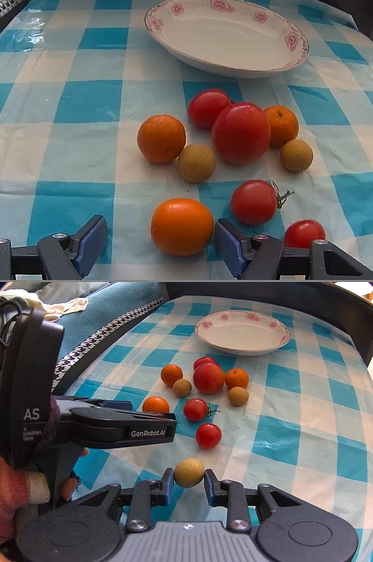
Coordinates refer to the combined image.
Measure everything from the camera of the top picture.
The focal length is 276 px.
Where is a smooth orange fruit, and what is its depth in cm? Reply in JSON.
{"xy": [182, 227], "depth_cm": 13.9}
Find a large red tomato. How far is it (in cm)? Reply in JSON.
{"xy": [241, 132], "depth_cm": 17.6}
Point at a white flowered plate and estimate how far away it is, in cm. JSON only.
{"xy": [293, 40], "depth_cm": 27.1}
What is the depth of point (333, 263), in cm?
7.7
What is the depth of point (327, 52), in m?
0.30
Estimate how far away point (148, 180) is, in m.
0.18
